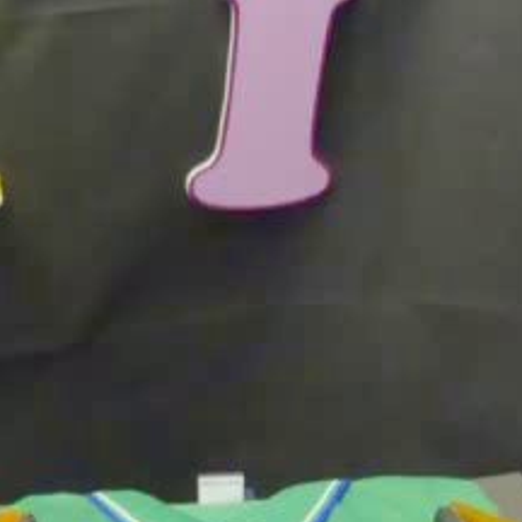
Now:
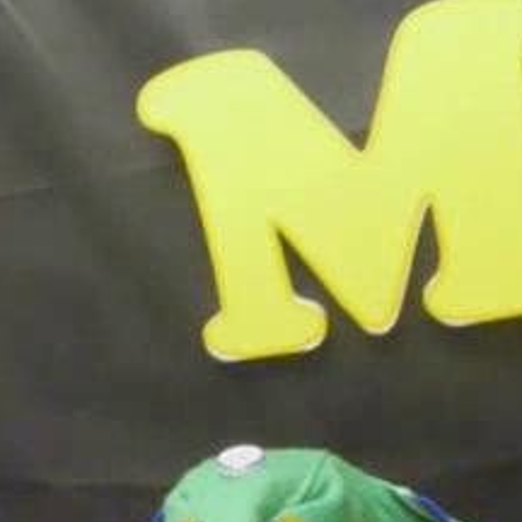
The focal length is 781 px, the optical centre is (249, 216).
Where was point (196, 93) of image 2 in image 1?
out of view
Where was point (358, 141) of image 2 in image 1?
out of view
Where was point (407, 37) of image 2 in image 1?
out of view
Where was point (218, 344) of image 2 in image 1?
out of view
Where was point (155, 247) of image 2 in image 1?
out of view
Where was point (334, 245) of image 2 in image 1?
out of view
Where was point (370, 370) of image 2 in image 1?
out of view
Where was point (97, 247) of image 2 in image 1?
out of view
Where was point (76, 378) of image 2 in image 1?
out of view
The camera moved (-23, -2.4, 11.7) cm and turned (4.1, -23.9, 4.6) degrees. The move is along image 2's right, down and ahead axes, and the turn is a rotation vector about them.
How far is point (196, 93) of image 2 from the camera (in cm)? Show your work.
Same point in image 1: out of view, so can't triangulate
Depth ≈ 67.9 cm
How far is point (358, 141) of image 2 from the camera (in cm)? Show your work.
Same point in image 1: out of view, so can't triangulate
Depth ≈ 65.2 cm
